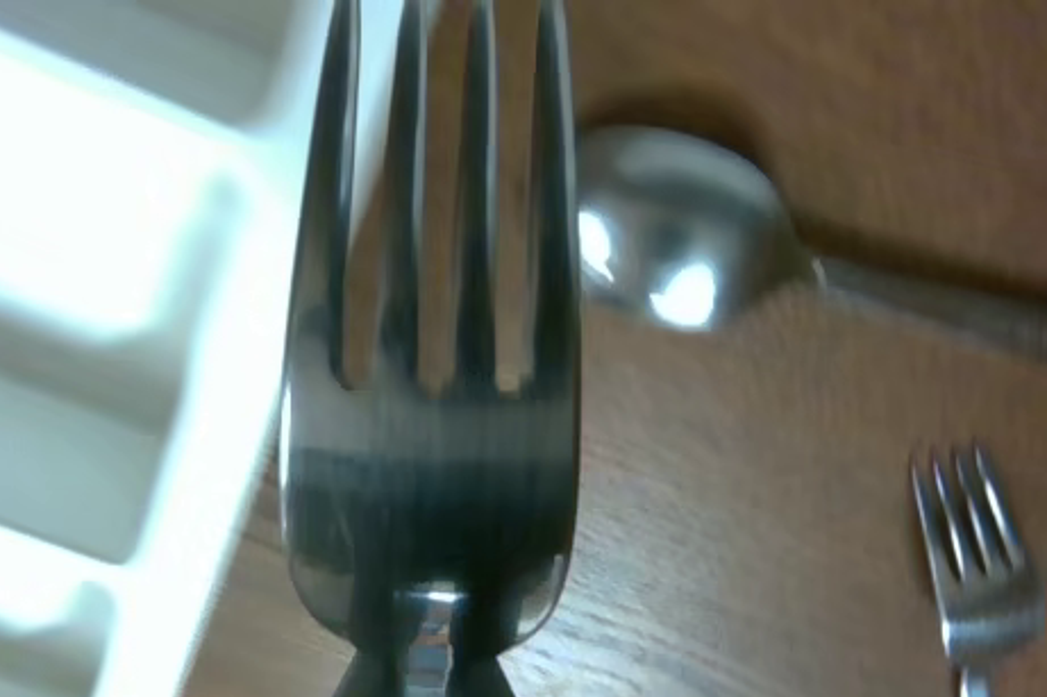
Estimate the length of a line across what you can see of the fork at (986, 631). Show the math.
Actual span ≈ 2.8 cm
Endpoints: (944, 638), (1041, 623)
Apparent span = sqrt((1041 - 944)^2 + (638 - 623)^2) = 98 px
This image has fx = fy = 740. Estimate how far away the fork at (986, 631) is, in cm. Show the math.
Depth = focal length * actual span / apparent span = 740 * 2.8 / 98 = 21.1 cm
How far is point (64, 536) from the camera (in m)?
0.177
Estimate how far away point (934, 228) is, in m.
0.182
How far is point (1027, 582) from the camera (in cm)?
21.4
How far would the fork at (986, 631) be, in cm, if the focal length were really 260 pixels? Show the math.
Depth = focal length * actual span / apparent span = 260 * 2.8 / 98 = 7.4 cm
